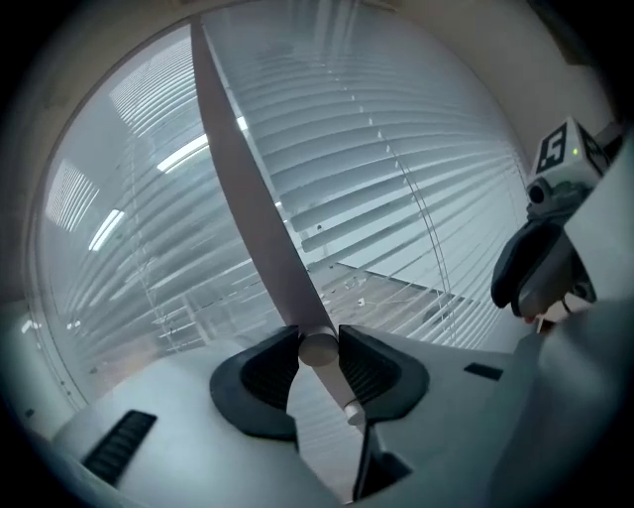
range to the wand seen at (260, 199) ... 10.2 cm.
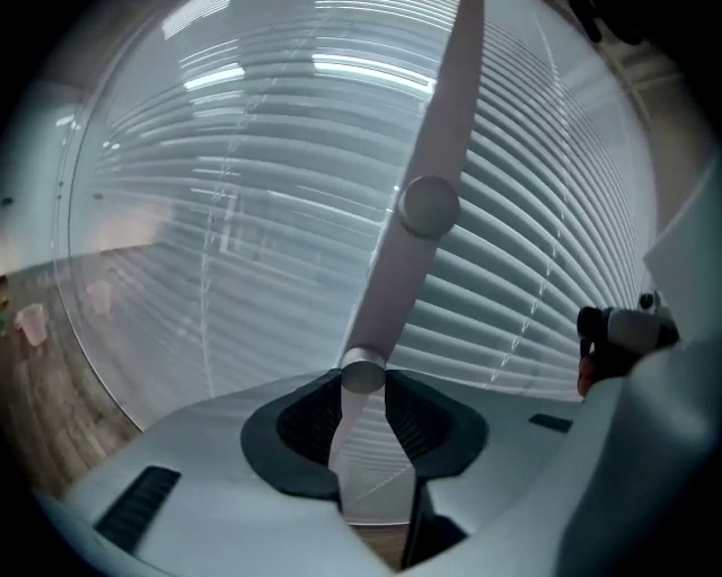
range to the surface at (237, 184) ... 11.2 cm.
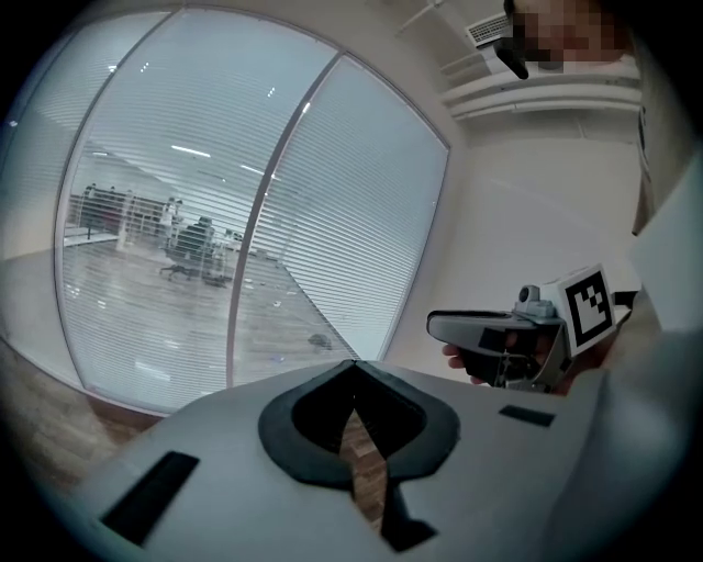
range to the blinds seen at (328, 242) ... 82.7 cm.
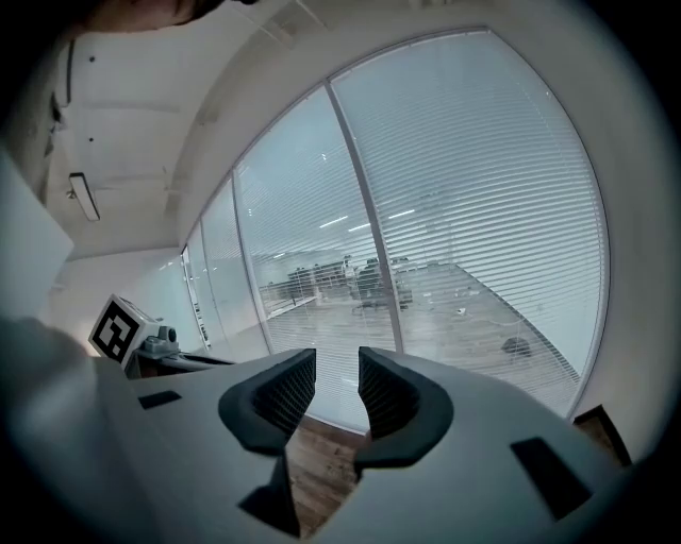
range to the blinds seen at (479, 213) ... 47.5 cm.
